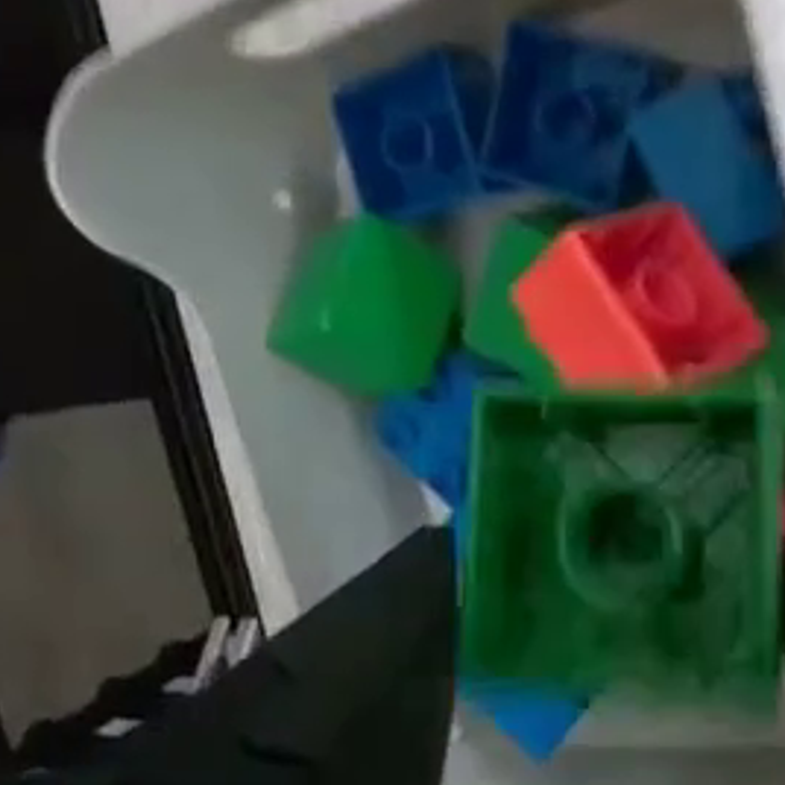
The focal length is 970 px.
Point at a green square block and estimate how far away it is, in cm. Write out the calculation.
Pixel: (361, 320)
Edges: (337, 381), (407, 229)
Apparent size = sqrt((407 - 337)^2 + (381 - 229)^2) = 167 px
Physical size ≈ 3.9 cm
Distance from the camera = focal length * physical size / apparent size = 970 * 3.9 / 167 = 22.7 cm
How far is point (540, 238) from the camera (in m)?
0.198
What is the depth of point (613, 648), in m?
0.107
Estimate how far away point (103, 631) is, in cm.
151.5
